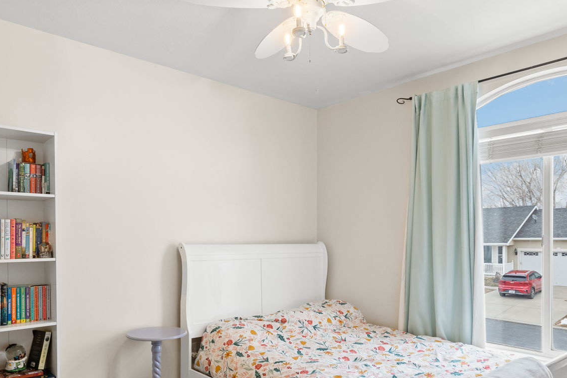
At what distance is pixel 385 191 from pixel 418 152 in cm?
47

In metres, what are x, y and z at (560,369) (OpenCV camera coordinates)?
(1.38, 0.90, 2.27)

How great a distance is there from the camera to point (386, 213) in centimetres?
391

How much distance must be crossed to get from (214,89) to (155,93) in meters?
0.53

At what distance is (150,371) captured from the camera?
3.23 m

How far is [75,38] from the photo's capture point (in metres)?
3.10

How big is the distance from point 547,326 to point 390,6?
2.26 meters

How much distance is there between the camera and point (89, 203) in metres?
3.06

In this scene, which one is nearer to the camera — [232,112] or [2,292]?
[2,292]

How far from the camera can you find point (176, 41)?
3133 mm

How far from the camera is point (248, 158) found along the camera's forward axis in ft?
13.2

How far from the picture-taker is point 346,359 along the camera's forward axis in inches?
110

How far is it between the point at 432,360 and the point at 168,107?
2535 mm

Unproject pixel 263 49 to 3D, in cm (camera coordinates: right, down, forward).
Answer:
(-11, -72, 253)

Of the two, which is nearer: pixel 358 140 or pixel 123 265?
pixel 123 265

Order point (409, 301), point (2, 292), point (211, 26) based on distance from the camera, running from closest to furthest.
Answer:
point (2, 292)
point (211, 26)
point (409, 301)

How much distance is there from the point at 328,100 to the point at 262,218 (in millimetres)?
1239

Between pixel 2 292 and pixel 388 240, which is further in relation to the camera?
pixel 388 240

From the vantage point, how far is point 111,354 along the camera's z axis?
10.0 feet

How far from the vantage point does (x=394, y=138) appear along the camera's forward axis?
392 centimetres

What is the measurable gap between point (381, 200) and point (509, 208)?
3.24ft

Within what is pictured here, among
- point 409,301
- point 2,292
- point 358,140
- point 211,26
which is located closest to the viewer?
point 2,292

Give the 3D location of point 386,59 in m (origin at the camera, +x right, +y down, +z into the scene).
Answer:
(0.73, -0.90, 3.47)
